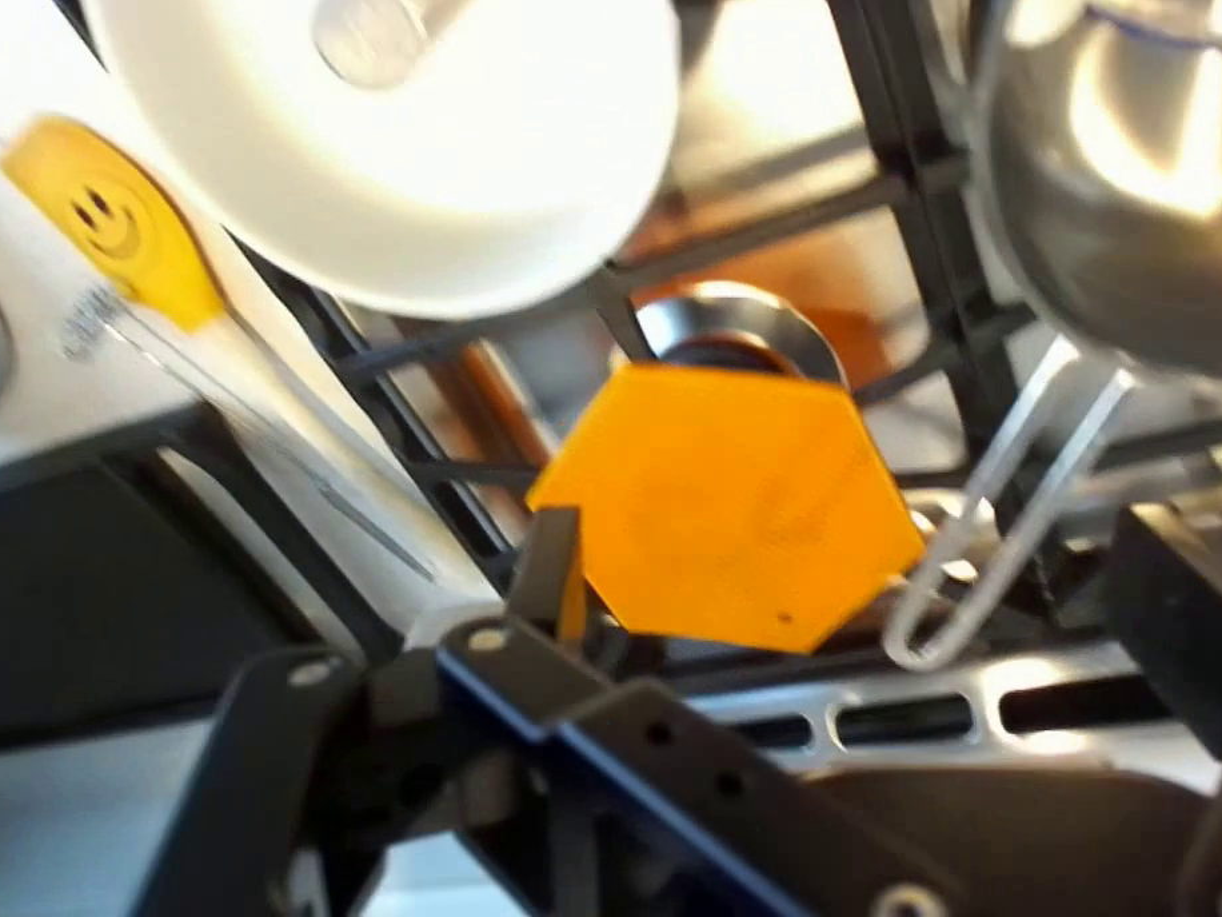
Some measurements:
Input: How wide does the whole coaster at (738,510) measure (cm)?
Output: 18.1 centimetres.
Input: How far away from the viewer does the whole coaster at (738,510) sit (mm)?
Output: 465 millimetres.
